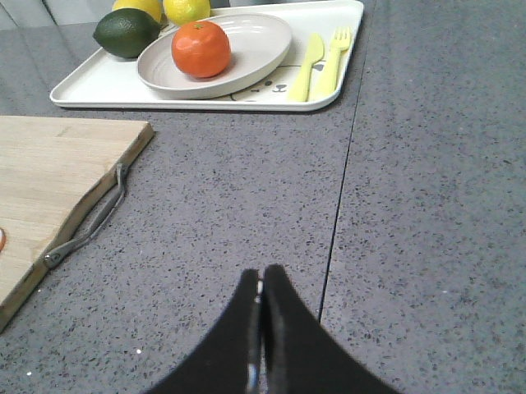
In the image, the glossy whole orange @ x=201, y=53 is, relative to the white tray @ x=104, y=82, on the right.
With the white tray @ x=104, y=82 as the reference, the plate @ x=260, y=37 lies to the right in the picture.
